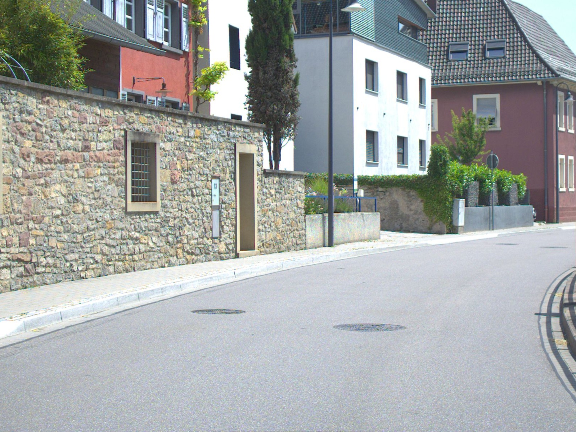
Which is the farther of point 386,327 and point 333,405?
point 386,327

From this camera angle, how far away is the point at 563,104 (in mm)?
62640

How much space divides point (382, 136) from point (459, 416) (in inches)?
1664

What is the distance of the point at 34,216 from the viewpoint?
17519 millimetres

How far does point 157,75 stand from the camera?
92.7ft

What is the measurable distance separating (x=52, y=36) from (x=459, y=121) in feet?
153

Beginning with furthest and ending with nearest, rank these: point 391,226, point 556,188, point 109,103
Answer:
1. point 556,188
2. point 391,226
3. point 109,103

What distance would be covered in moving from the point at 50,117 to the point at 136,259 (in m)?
3.87

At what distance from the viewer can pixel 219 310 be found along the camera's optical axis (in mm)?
16293

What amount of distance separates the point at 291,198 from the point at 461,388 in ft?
62.3

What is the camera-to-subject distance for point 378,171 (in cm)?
4965

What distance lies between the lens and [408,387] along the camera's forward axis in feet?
33.2

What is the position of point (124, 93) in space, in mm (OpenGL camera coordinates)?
(-3104, 2317, -23400)

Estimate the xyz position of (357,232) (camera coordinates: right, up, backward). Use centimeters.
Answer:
(196, -45, -3475)

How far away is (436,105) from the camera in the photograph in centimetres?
5828

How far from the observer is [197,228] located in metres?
23.7

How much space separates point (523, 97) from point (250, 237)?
3893 cm

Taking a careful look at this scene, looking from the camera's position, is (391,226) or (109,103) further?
(391,226)

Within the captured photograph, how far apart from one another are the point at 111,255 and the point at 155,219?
1896mm

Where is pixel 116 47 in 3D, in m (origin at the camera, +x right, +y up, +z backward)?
(-3.20, 3.12, -22.99)

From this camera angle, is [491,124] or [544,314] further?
[491,124]

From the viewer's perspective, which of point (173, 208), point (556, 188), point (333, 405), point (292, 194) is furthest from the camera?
point (556, 188)

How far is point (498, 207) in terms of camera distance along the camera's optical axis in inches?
2018
